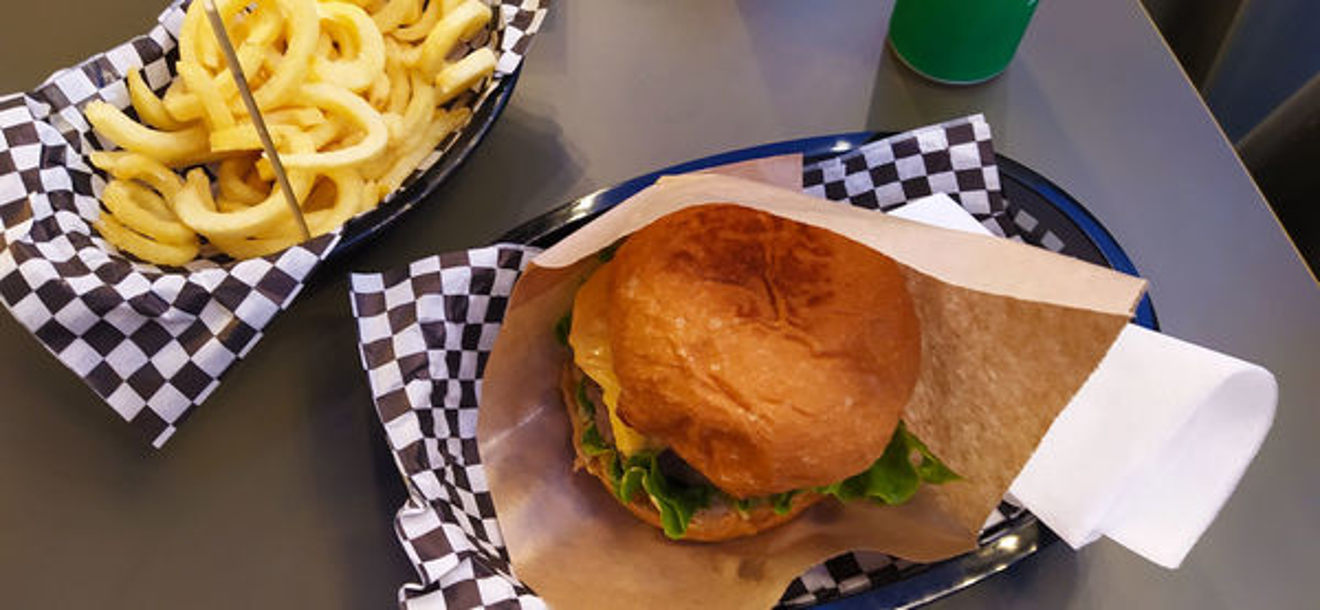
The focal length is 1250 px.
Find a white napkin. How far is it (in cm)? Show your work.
Pixel: (1140, 437)
Endpoints: (903, 208), (1215, 512)
Apparent size = √((1215 − 903)² + (512 − 208)²) = 436 px
Physical size ≈ 13.3 cm
Depth = focal length × physical size / apparent size = 1250 × 13.3 / 436 = 38.1 cm
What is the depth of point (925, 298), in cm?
41.4
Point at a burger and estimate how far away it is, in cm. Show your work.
Pixel: (742, 373)
Endpoints: (562, 338), (909, 395)
Apparent size = √((909 − 562)² + (395 − 338)²) = 352 px
Physical size ≈ 11.0 cm
Depth = focal length × physical size / apparent size = 1250 × 11.0 / 352 = 39.1 cm
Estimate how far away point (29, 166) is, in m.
0.437
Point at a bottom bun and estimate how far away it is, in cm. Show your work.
Pixel: (705, 518)
Endpoints: (568, 419), (766, 529)
Apparent size = √((766 − 568)² + (529 − 419)²) = 227 px
Physical size ≈ 7.4 cm
Depth = focal length × physical size / apparent size = 1250 × 7.4 / 227 = 40.7 cm
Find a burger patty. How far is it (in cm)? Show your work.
Pixel: (608, 437)
Endpoints: (575, 373), (713, 485)
Apparent size = √((713 − 575)² + (485 − 373)²) = 178 px
Physical size ≈ 5.9 cm
Depth = focal length × physical size / apparent size = 1250 × 5.9 / 178 = 41.4 cm
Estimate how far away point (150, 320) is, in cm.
42.0
